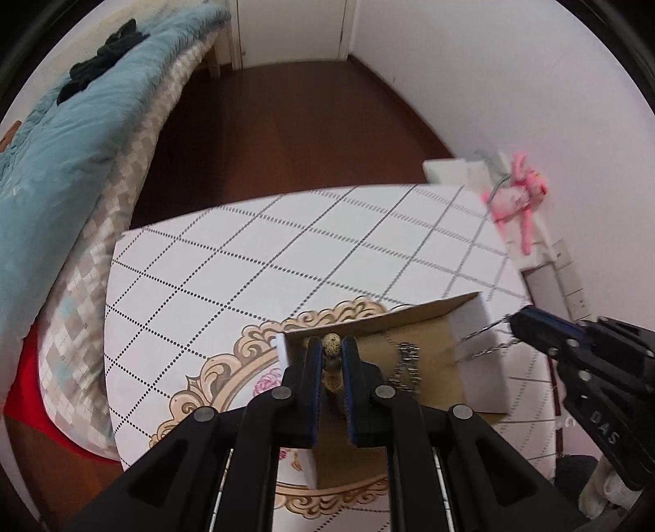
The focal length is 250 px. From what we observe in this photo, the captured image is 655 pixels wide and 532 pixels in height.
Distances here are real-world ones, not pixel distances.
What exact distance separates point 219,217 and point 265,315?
0.138 m

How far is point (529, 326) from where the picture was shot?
0.113 metres

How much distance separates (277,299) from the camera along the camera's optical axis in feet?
0.818

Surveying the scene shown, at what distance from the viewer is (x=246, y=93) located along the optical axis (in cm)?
117.0

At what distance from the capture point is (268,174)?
902 mm

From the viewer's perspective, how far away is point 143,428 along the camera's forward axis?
0.577 feet

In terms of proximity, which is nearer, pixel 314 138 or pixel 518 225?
pixel 518 225

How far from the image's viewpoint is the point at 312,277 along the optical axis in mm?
262

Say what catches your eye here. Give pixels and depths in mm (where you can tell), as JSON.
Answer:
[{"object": "chain", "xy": [487, 352]}, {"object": "open cardboard box", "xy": [434, 348], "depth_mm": 241}, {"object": "tan beaded bracelet", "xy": [332, 344]}, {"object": "table", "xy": [254, 262], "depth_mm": 263}, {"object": "teal blanket", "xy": [62, 143]}]

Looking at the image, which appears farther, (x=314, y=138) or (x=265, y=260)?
(x=314, y=138)

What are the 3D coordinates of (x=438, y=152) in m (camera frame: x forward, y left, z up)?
(1.028, -0.527, 0.609)

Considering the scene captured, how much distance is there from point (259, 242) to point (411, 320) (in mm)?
181

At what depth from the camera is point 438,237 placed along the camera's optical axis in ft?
0.980

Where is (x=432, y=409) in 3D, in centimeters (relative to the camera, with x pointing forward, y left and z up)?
(7.4, -3.6, -4.6)

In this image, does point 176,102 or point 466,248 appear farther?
point 176,102

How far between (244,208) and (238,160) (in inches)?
31.54

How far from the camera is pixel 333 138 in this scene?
101.8 centimetres
